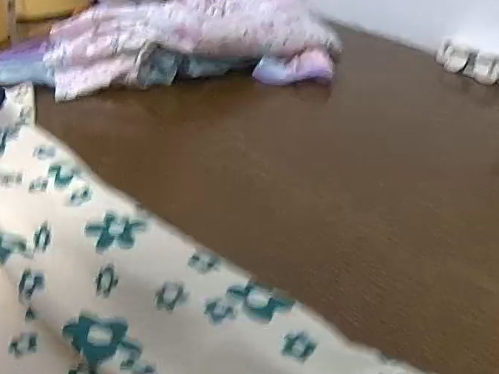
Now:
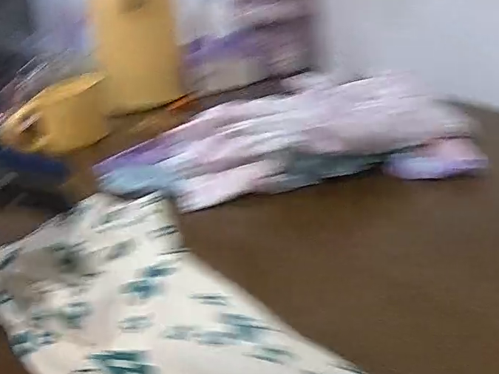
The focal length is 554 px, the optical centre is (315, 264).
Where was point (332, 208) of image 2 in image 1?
[187, 102]
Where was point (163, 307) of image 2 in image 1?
[7, 169]
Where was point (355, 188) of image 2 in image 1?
[218, 90]
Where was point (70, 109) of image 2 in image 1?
out of view
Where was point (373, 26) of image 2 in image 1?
out of view
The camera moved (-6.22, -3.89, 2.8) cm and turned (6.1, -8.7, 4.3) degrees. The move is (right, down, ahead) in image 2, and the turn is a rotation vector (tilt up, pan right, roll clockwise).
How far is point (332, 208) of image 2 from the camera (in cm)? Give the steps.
In image 1: (187, 102)
Lens distortion: too large to triangulate
Depth: about 45.8 cm
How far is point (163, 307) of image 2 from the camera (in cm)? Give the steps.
In image 1: (7, 169)
Lens distortion: too large to triangulate
Depth: about 31.9 cm
